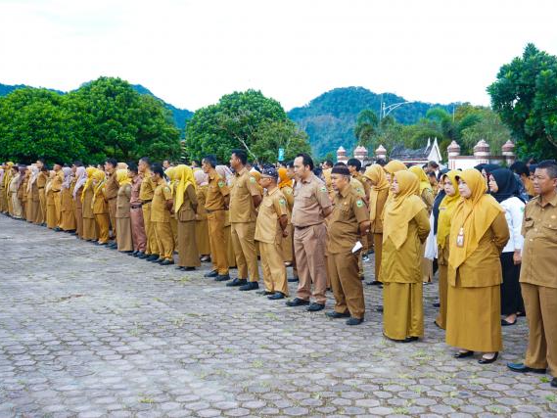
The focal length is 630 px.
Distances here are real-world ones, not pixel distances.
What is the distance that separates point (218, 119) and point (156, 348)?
44.1m

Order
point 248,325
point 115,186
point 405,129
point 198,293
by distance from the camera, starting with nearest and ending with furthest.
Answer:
1. point 248,325
2. point 198,293
3. point 115,186
4. point 405,129

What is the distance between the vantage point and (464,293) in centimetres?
558

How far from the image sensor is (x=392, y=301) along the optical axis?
641cm

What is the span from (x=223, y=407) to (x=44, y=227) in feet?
51.0

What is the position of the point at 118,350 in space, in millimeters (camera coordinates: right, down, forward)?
(-1546, 1378, 6200)

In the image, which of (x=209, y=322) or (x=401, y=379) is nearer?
(x=401, y=379)

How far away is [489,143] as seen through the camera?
43019mm

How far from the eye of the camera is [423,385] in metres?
5.05

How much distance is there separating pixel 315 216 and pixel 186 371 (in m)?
3.05

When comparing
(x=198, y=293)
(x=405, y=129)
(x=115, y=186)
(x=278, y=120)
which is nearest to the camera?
(x=198, y=293)

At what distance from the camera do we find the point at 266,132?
4342 cm

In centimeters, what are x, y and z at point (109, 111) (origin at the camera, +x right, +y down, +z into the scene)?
(-1194, -691, 4514)

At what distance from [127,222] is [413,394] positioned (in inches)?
372

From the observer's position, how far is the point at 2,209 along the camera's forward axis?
23708 mm

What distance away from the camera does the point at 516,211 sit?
637 centimetres

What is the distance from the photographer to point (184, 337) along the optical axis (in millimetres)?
6663

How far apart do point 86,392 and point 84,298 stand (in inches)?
155

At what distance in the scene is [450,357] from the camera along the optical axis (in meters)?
5.77

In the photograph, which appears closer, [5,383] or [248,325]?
[5,383]

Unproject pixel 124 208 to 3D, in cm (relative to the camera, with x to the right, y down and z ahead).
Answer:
(-316, -2, 1316)

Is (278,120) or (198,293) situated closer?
(198,293)

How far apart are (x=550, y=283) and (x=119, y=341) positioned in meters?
4.20
